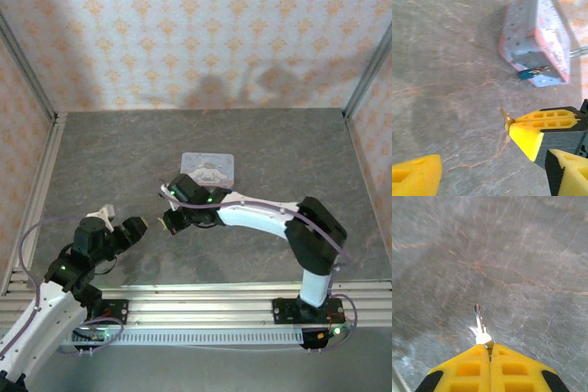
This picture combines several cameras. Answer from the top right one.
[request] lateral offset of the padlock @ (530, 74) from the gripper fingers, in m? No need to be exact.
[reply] 0.08 meters right
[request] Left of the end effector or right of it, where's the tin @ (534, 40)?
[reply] right
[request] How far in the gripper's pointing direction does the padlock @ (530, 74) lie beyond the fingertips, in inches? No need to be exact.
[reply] 10 inches
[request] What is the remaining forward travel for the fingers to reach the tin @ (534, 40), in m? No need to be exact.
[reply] 0.19 meters
